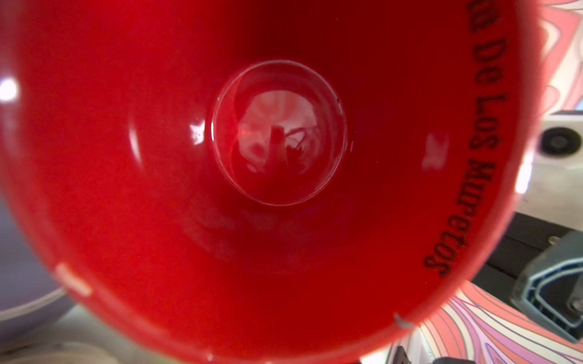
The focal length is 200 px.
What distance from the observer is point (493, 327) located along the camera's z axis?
1.794 feet

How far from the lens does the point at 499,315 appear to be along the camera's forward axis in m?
0.542

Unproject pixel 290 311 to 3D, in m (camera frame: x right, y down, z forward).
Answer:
(-0.001, 0.045, 0.073)

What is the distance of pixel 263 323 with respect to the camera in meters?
0.067

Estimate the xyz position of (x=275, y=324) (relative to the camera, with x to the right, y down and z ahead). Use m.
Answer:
(-0.006, 0.046, 0.068)

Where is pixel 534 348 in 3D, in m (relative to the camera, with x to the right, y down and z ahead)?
(0.598, 0.394, 0.505)

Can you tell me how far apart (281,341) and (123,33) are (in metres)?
0.096

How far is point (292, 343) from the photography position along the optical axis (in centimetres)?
6.0

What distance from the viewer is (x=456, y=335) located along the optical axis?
0.591 metres

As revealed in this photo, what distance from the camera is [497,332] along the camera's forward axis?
0.543 m

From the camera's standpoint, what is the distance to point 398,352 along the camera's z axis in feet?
1.562

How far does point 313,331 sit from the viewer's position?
0.063 m

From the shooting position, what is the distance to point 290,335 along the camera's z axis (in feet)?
0.204
